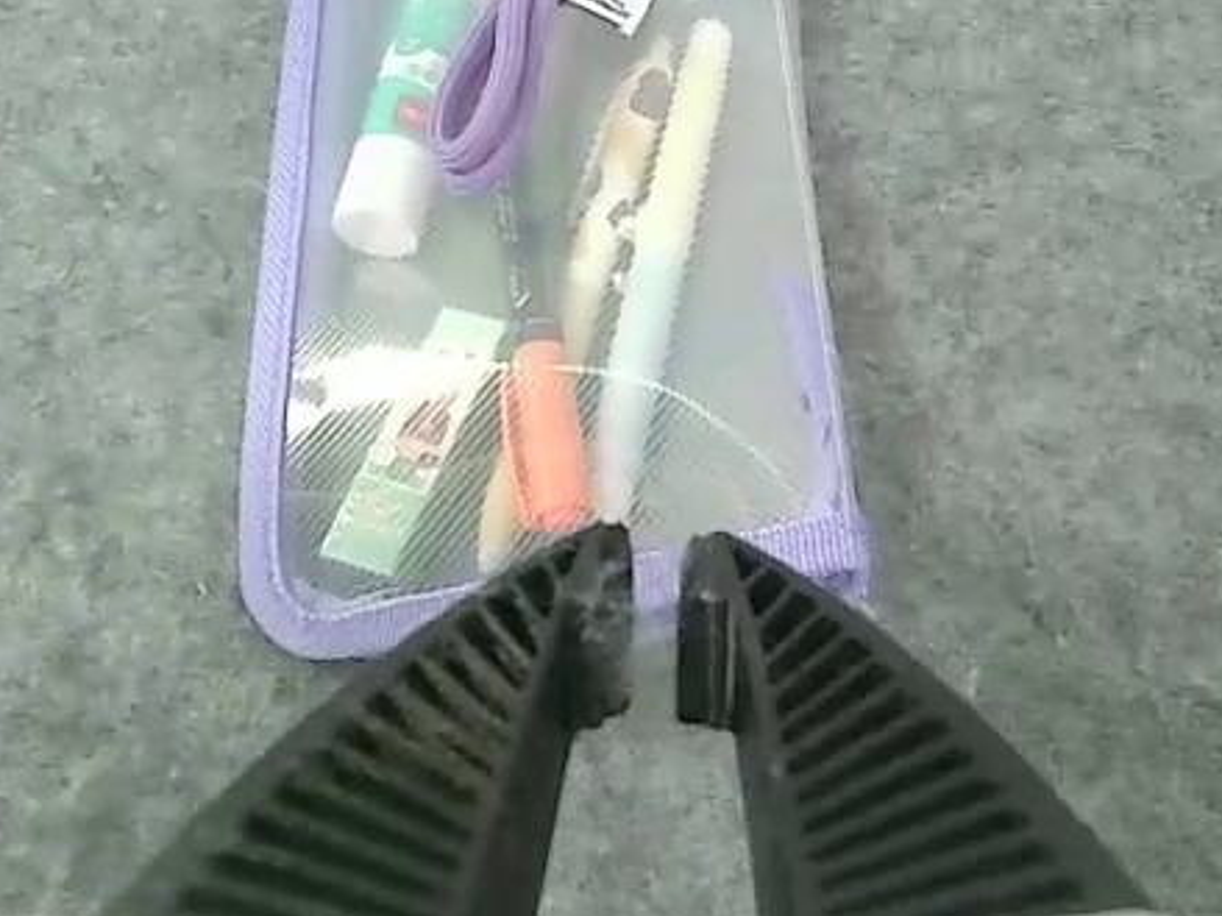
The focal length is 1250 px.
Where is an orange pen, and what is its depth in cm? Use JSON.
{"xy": [538, 458], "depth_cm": 24.5}
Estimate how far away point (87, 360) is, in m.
0.285
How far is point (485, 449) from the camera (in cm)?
27.0
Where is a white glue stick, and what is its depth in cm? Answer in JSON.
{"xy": [396, 104], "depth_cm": 30.3}
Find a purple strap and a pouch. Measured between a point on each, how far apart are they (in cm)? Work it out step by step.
Purple strap: pixel (510, 62), depth ~ 29.3 cm
Pouch: pixel (764, 218), depth ~ 29.9 cm
Offset across the image ~ 6.9 cm
Depth offset = 29.9 - 29.3 = 0.6 cm
Straight-line distance = sqrt(offset across the image**2 + depth offset**2) = sqrt(6.9**2 + 0.6**2) = 6.9 cm
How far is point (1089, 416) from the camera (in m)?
0.269
